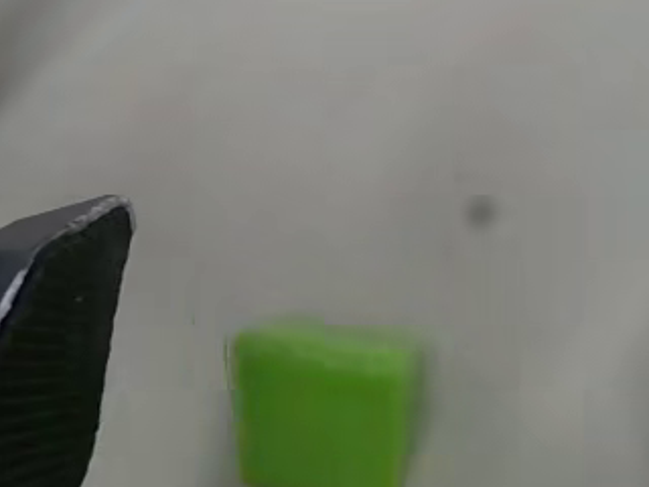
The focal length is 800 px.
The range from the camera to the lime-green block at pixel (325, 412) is 13 cm.
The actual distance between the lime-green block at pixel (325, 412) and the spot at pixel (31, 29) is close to 14 cm.
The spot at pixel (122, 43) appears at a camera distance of 20 cm.
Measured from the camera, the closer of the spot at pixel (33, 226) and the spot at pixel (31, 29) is the spot at pixel (33, 226).
